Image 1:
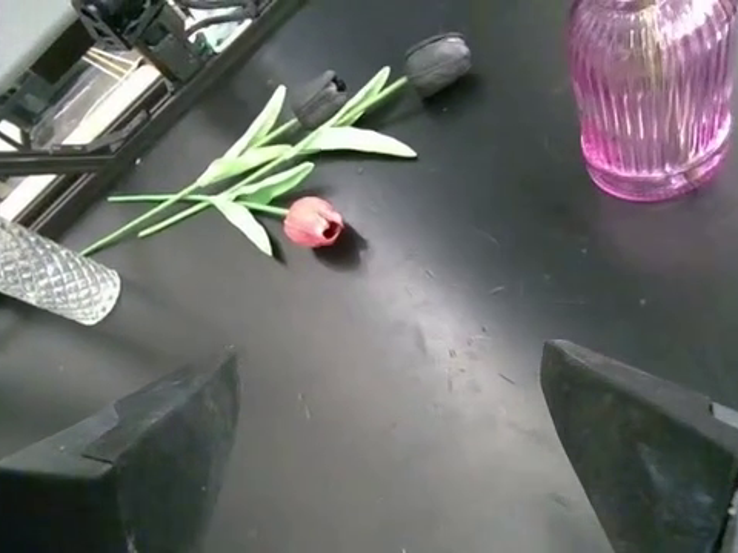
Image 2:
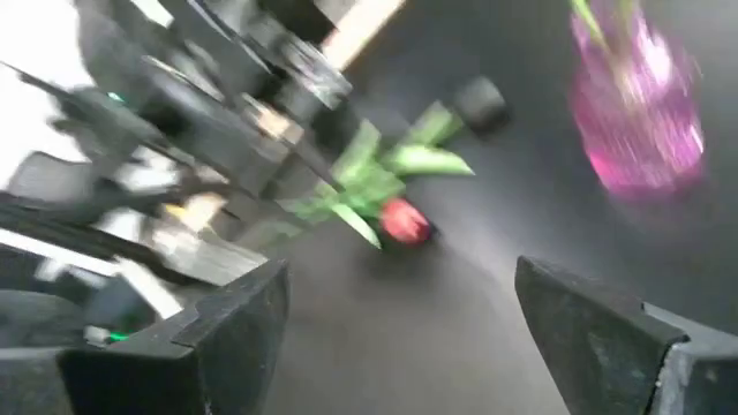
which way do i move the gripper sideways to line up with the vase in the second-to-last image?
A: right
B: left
A
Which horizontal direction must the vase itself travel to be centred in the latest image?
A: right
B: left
B
